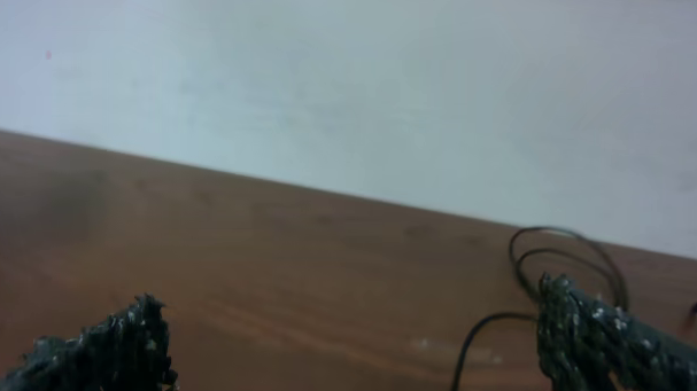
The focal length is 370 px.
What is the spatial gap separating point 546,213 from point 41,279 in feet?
2.230

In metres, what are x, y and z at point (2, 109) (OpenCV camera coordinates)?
(-0.694, -0.173, 0.726)

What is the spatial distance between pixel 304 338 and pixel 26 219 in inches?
16.40

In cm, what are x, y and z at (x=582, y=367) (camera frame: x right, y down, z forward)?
(5.2, 3.8, 8.3)

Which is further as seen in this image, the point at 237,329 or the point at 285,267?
the point at 285,267

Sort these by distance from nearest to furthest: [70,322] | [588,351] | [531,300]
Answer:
[588,351] < [70,322] < [531,300]

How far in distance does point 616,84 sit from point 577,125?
0.070m

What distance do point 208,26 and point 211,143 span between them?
7.71 inches

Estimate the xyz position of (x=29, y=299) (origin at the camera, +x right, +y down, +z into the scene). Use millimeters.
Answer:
(-312, 102, 356)

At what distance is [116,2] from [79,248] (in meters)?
0.419

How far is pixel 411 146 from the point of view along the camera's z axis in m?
0.601

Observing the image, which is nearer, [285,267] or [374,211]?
[285,267]

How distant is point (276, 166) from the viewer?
661mm

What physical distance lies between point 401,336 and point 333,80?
39.3 cm

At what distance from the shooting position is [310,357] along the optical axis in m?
0.333

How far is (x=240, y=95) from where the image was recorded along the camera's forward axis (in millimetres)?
622

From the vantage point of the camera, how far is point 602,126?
53.8cm

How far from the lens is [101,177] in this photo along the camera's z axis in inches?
24.19

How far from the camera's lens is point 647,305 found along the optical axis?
0.455 meters

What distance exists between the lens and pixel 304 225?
54.3 cm

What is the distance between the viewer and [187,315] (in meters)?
0.360

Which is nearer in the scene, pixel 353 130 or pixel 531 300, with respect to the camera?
pixel 531 300

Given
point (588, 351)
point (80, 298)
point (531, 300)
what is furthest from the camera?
point (531, 300)
